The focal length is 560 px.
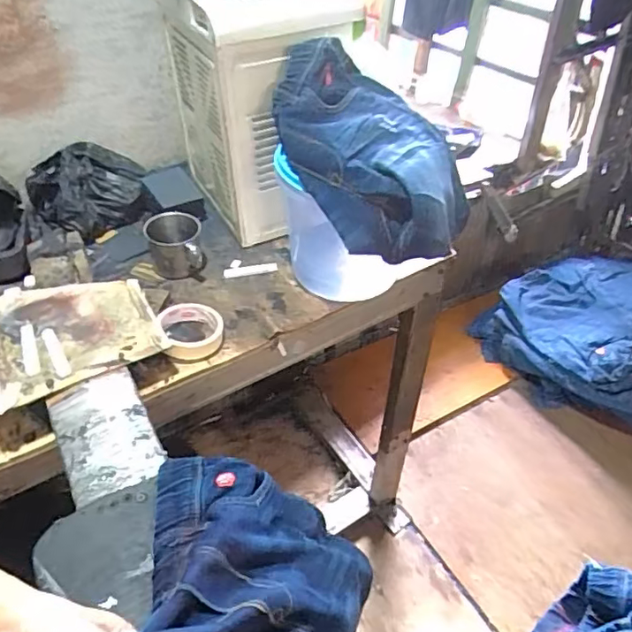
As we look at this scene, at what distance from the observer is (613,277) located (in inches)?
76.07

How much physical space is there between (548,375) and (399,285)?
1076 mm

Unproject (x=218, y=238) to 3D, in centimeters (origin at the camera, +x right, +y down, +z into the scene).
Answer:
(-17.2, -13.7, 98.0)

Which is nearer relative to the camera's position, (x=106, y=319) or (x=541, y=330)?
(x=106, y=319)

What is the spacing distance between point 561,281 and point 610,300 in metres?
0.17

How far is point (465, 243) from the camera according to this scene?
206.8 cm

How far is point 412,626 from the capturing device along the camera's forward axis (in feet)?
4.33

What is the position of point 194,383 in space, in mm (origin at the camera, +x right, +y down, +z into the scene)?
(-168, 93, 763)

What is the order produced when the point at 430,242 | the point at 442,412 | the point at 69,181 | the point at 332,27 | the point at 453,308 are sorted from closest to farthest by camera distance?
1. the point at 430,242
2. the point at 332,27
3. the point at 69,181
4. the point at 442,412
5. the point at 453,308

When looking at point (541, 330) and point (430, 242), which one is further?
point (541, 330)

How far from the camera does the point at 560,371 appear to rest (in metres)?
1.72

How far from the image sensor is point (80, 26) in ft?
3.21

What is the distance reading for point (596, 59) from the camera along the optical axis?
184.2 cm

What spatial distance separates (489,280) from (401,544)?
115.1 cm

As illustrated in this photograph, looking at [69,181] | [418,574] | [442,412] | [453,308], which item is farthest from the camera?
[453,308]

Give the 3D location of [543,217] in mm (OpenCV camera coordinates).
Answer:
(861, -372, 2115)

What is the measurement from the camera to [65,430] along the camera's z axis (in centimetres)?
61.4

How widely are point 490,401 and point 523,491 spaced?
294mm

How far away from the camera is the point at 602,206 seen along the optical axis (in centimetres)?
223.9

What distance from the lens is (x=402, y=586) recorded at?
1.37 m

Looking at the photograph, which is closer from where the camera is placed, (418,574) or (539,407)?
(418,574)

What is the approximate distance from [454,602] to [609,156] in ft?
5.51

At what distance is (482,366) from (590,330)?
34.8 centimetres
